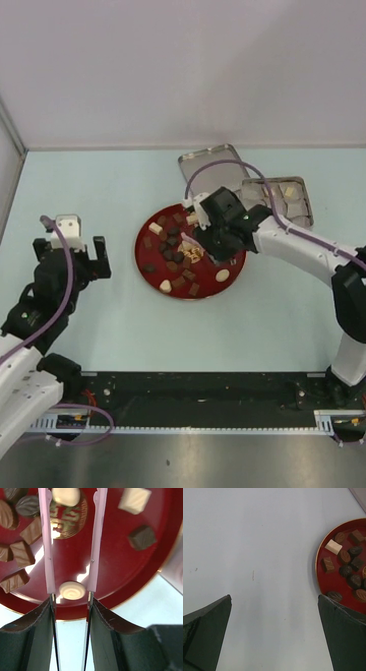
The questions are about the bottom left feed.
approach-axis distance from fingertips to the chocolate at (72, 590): 1.7 in
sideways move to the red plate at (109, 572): right 2.2 in
